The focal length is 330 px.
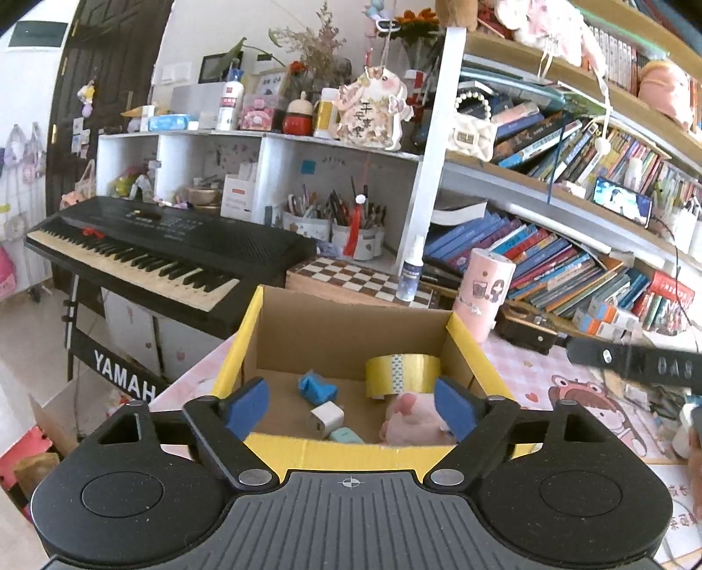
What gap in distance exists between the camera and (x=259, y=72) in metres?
0.843

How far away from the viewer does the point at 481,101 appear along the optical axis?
54.7cm

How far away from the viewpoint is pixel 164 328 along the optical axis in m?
1.028

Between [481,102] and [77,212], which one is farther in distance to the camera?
[77,212]

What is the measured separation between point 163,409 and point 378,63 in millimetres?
870

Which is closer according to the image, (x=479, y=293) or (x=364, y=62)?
(x=479, y=293)

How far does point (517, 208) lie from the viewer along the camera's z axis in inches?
24.02

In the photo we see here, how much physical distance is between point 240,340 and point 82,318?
182.9cm

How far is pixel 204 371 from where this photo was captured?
0.370 m

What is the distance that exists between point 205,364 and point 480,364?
1.062 ft

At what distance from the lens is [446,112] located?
0.540m

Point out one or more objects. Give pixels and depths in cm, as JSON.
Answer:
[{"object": "table", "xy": [544, 376], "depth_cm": 50.4}, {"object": "box", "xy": [281, 449], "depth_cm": 17.6}]

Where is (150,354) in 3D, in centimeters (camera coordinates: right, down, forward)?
(-78.0, 20.2, 107.8)

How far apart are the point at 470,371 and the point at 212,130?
841 mm

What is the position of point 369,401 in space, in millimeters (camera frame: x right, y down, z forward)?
(20, 120, 385)

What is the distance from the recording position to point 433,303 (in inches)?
23.18

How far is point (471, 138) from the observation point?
561 mm

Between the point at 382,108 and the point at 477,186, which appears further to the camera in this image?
the point at 477,186
